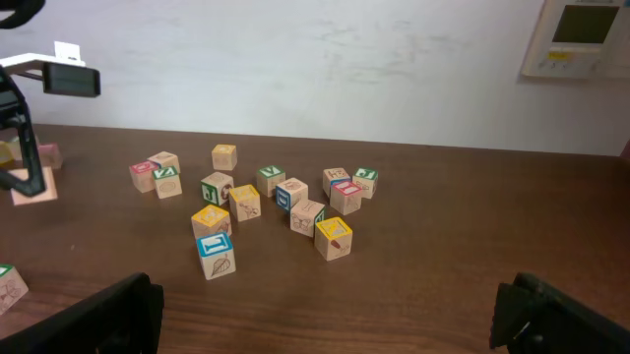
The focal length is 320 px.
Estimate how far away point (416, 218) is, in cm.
41.0
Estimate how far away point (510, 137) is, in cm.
60.4
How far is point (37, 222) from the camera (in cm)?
37.6
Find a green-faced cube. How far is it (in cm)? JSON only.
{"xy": [270, 175], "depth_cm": 43.3}
